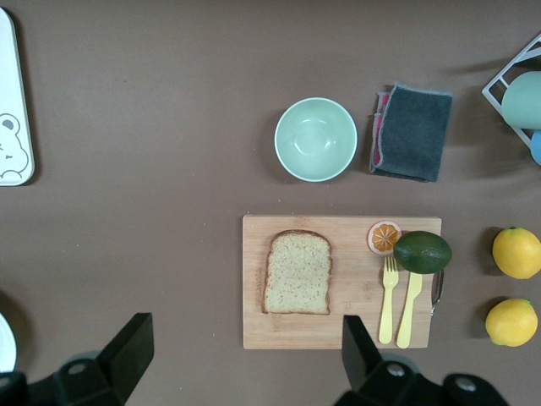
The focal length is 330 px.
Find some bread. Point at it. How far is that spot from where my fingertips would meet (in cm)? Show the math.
Where the fingertips would meet: pixel (251, 323), depth: about 16.4 cm
Bread: pixel (299, 260), depth: about 53.0 cm
Ahead = object depth - fingertip depth = 53.0 - 16.4 = 36.6 cm
Right of the fingertips: about 5.4 cm
Down from the fingertips: about 3.0 cm
Distance = sqrt(ahead^2 + right^2 + down^2) = sqrt(36.6^2 + 5.4^2 + 3.0^2) = 37.1 cm
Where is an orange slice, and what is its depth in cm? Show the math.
Location: (384, 234)
Edge pixels: (374, 252), (390, 222)
Size in pixels = sqrt((390 - 374)^2 + (252 - 222)^2) = 34 px
True size: about 5.7 cm
Distance from the camera = focal length * true size / size in pixels = 330 * 5.7 / 34 = 55.3 cm
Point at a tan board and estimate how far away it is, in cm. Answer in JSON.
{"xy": [356, 292], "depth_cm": 55.6}
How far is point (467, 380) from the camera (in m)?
0.10
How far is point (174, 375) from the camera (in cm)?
59.1
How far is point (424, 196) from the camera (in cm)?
54.2
